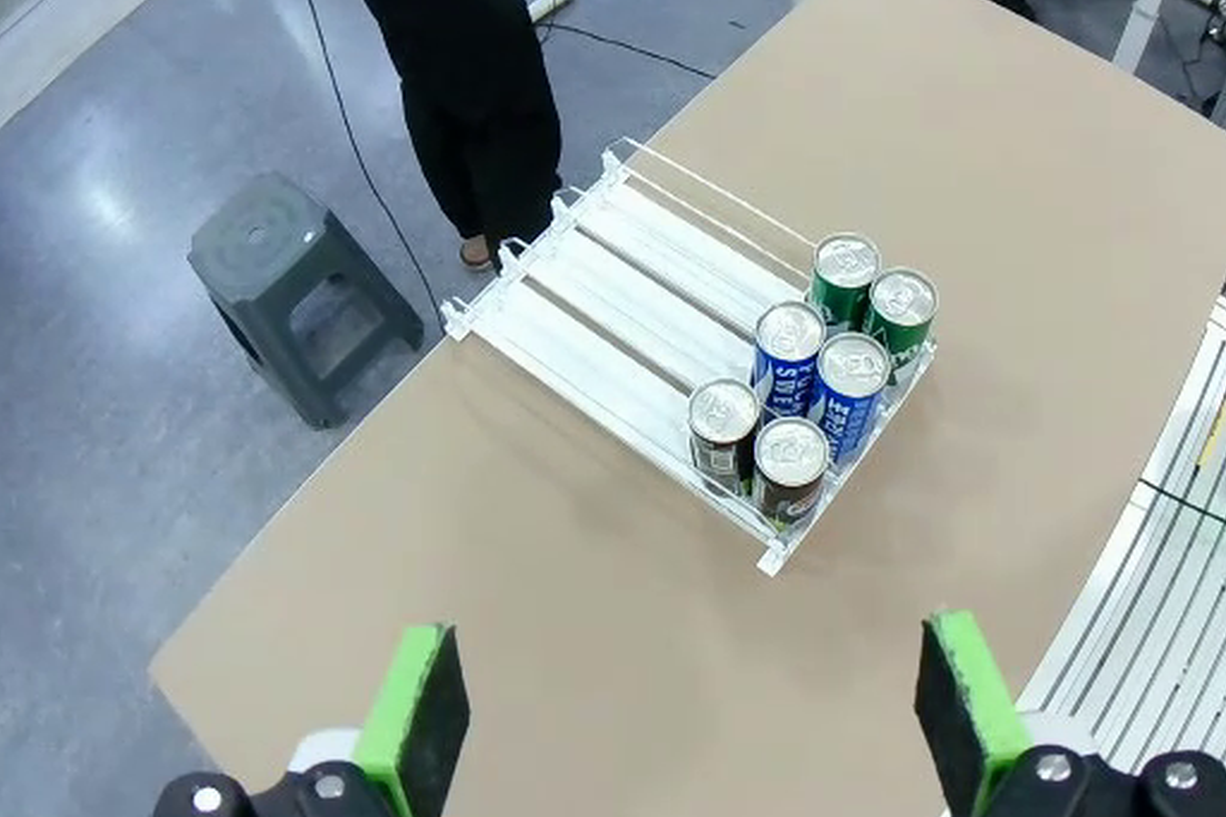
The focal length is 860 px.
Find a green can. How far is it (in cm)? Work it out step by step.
Position in the image: (906, 300)
Edges: (867, 313), (930, 328)
Apparent size = √((930 - 867)² + (328 - 313)²) = 65 px
Real size ≈ 4.9 cm
Distance = focal length × real size / apparent size = 860 × 4.9 / 65 = 64.8 cm
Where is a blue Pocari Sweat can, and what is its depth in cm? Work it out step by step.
Position in the image: (788, 336)
Edges: (756, 357), (816, 361)
Apparent size = √((816 - 756)² + (361 - 357)²) = 60 px
Real size ≈ 4.3 cm
Distance = focal length × real size / apparent size = 860 × 4.3 / 60 = 61.6 cm
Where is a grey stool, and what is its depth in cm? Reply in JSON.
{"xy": [271, 245], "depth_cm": 146.6}
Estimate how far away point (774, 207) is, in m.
0.85
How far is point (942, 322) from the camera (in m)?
0.78
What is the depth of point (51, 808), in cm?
131.0
